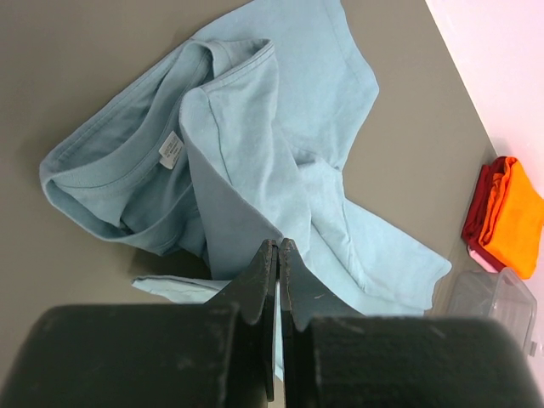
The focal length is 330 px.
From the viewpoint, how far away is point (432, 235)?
606mm

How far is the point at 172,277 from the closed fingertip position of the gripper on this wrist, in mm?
152

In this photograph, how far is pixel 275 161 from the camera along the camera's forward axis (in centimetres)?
33.2

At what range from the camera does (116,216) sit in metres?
0.25

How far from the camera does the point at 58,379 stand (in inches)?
1.19

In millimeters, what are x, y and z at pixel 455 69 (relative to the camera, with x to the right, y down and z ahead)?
(321, -243, 591)

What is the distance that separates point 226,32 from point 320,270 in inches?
11.37

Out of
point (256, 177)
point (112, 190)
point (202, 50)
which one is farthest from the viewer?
point (256, 177)

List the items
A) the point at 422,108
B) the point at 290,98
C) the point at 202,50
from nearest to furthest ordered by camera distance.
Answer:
the point at 202,50 < the point at 290,98 < the point at 422,108

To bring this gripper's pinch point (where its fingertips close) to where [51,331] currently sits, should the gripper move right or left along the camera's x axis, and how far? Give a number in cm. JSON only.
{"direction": "left", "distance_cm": 2.4}

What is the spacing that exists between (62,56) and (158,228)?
5.59 inches

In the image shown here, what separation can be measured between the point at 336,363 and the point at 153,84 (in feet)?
0.93

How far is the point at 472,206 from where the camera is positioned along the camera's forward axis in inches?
27.24

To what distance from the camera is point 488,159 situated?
72.8 centimetres

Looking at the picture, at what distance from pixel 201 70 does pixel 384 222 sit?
34.2 cm

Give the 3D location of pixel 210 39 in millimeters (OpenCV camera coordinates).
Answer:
(-59, -148, 296)

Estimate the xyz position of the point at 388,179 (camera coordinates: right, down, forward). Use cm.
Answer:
(16.9, -3.7, 49.9)

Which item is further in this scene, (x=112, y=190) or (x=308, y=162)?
(x=308, y=162)

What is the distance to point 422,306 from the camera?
1.977 feet

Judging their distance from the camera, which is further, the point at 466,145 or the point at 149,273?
the point at 466,145

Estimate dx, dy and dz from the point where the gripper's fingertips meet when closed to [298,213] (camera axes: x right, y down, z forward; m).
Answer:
(0.022, -0.010, 0.197)

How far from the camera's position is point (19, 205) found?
0.23m

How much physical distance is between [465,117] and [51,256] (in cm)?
69.3

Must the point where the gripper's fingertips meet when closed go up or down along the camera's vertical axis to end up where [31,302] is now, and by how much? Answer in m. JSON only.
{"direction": "down", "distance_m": 0.052}

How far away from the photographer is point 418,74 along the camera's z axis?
1.701 feet

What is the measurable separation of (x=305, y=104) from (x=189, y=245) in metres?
0.20

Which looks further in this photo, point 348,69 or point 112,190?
point 348,69
